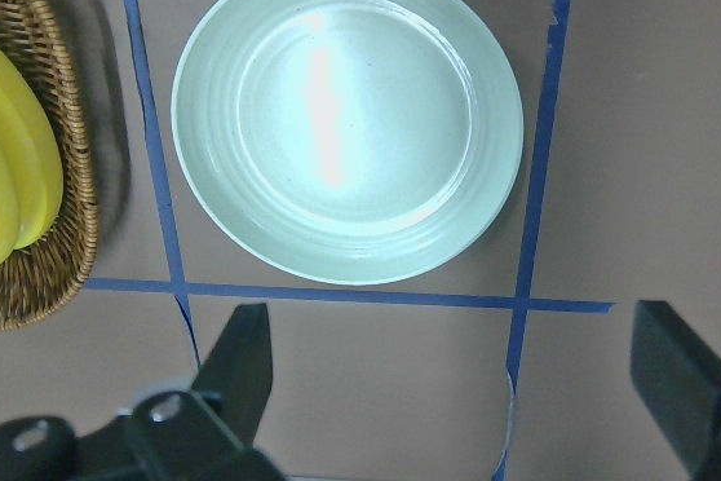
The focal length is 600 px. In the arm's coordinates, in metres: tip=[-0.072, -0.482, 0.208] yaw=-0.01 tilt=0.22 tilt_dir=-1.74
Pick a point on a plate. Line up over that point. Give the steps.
Plate: pixel (349, 113)
Going straight down, the gripper lands at: (446, 91)
Gap right in the picture ~ -0.057 m
Gap up in the picture ~ -0.014 m
Picture right, in the arm's axes = (cos(yaw), sin(yaw)) = (cos(-0.01), sin(-0.01)) = (1.000, -0.010)
Picture up, in the arm's axes = (-sin(yaw), cos(yaw)) = (0.010, 1.000)
Move = gap right * picture right + gap up * picture up = -0.057 * (1.000, -0.010) + (-0.014) * (0.010, 1.000) = (-0.057, -0.013) m
Goal = tip + move = (-0.072, -0.482) + (-0.057, -0.013) = (-0.129, -0.495) m
Distance to move = sqrt((-0.057)**2 + (-0.013)**2) = 0.058 m
Lined up already (within 0.02 m)? 0.058 >= 0.02, so no
